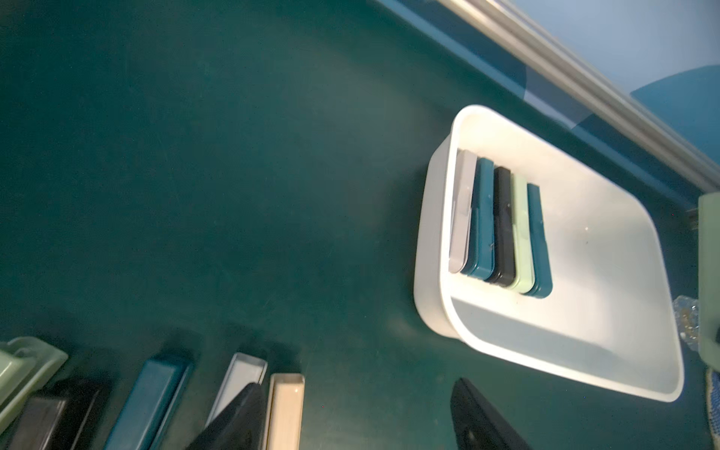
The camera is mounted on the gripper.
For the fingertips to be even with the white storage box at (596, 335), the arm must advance 19 cm.
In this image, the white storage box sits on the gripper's right.
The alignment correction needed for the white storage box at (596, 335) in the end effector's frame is 33 cm right and 18 cm down.
